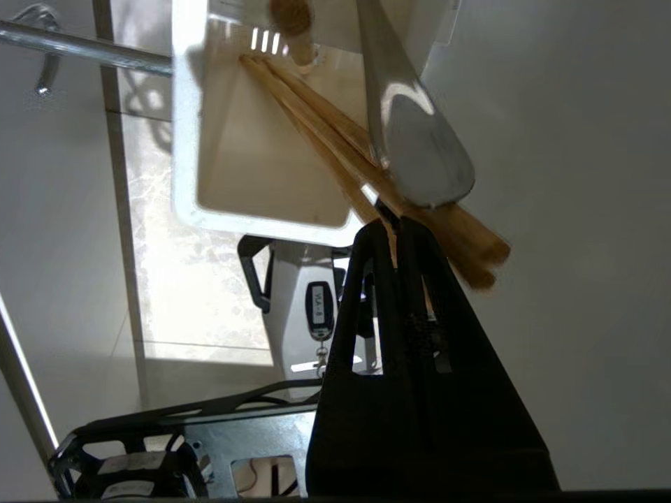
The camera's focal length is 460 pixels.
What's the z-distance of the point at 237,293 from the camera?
44.2 inches
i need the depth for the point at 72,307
27.9 inches
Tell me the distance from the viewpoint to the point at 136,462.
15.1 inches
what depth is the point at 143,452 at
15.4 inches
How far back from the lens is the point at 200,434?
15.3 inches
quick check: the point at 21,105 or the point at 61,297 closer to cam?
the point at 21,105
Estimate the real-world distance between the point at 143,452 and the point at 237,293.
29.0 inches
